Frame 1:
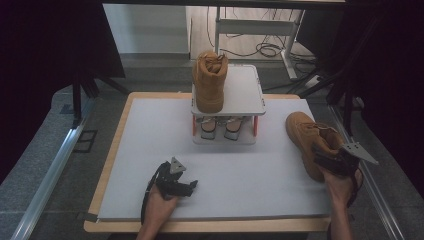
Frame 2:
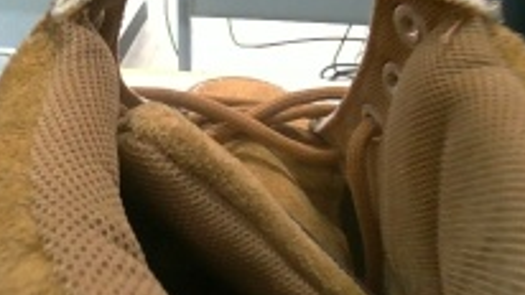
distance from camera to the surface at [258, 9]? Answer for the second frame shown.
1.71m.

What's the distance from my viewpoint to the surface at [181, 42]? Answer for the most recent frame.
1.77m.

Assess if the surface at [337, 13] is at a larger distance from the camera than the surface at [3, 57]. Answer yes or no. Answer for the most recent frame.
Yes.

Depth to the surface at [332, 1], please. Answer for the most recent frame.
1.69m.

